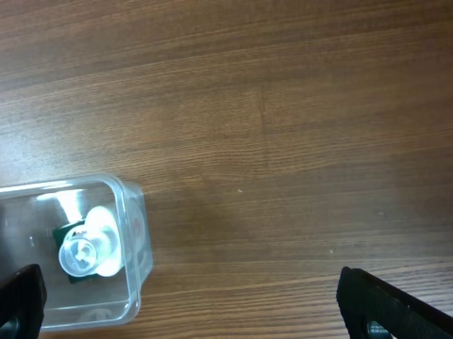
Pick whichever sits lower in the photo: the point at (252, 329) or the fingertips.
the point at (252, 329)
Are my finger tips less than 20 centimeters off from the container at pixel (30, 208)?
no
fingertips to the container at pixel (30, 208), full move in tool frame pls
20.9 centimeters left; 13.0 centimeters down; 24.7 centimeters forward
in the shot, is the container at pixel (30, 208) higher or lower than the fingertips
higher
